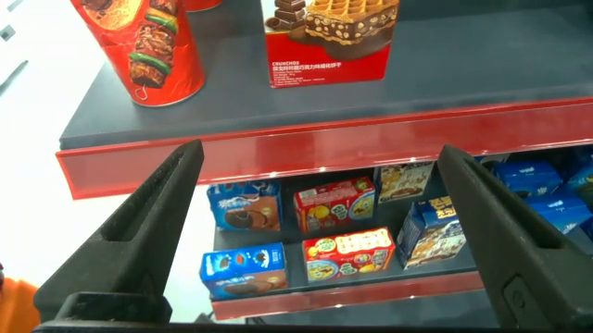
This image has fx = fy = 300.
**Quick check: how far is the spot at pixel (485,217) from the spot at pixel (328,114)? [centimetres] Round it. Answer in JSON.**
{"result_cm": 16}

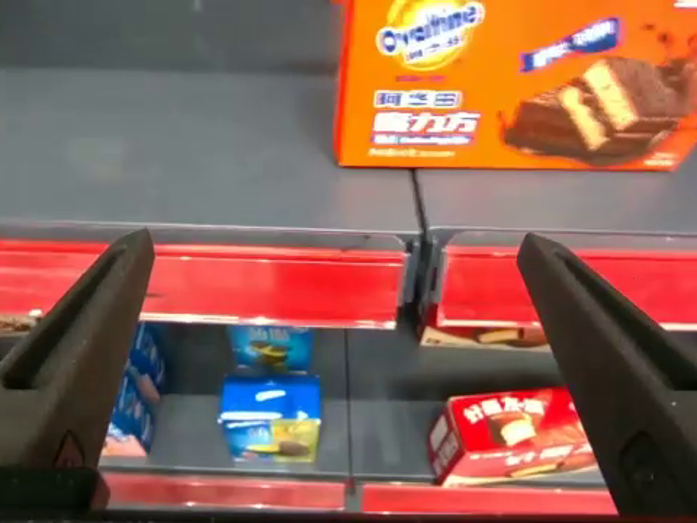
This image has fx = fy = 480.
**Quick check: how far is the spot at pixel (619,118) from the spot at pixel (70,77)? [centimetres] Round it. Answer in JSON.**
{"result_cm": 32}

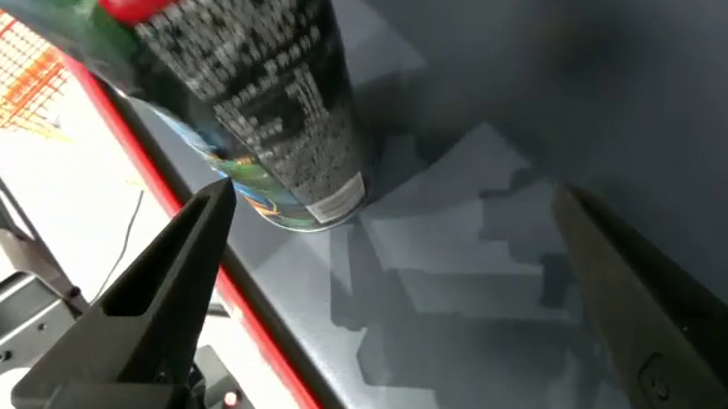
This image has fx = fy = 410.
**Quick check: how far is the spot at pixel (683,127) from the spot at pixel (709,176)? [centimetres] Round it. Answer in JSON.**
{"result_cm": 3}

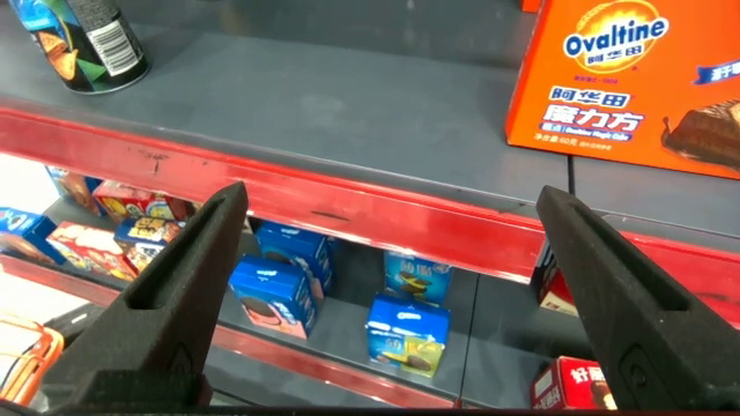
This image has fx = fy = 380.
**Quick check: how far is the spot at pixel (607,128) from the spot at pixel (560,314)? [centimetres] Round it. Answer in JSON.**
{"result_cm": 48}

